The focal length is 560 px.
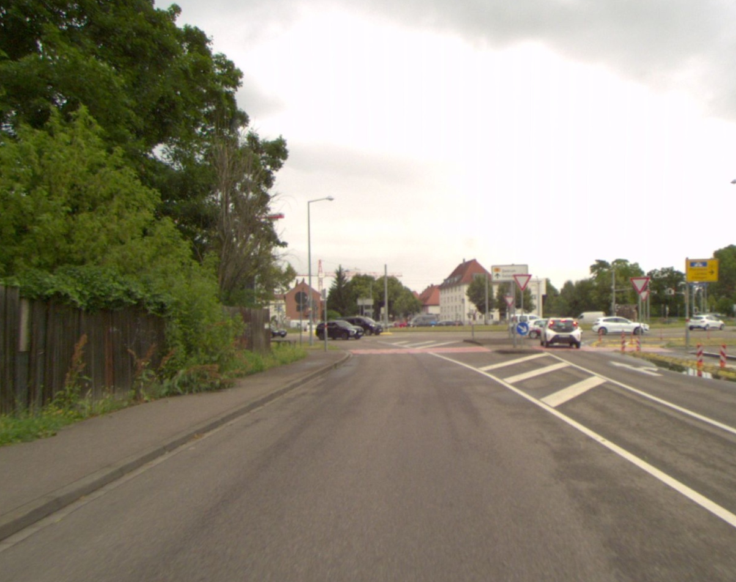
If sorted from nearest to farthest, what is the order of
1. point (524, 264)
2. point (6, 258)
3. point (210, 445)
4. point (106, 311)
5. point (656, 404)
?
point (210, 445) < point (656, 404) < point (106, 311) < point (6, 258) < point (524, 264)

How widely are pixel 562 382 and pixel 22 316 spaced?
422 inches

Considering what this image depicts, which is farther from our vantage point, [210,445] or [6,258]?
[6,258]

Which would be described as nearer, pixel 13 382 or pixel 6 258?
pixel 13 382

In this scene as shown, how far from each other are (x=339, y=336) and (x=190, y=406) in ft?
120

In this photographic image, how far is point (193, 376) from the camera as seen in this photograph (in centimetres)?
1176

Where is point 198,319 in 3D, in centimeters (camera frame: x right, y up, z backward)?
(-386, -71, -1360)

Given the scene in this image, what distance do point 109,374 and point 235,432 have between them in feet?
11.2

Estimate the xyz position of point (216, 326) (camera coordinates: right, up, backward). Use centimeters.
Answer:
(-355, -90, -1385)

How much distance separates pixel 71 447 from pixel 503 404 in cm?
688

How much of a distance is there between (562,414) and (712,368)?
32.5ft

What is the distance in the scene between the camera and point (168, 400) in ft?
38.5

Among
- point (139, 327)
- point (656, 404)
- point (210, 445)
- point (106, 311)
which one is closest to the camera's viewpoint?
point (210, 445)

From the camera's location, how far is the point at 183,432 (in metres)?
8.45

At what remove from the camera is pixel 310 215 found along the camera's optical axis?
124 ft

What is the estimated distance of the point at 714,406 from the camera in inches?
354

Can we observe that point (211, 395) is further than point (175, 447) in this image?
Yes

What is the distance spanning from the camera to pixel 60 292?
9.02 m

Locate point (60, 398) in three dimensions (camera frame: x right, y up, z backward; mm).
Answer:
(-4652, -1693, -9062)

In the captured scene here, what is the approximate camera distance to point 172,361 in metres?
12.3

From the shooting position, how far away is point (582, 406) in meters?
9.41

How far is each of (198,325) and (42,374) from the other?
4818 mm

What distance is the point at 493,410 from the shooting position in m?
9.48
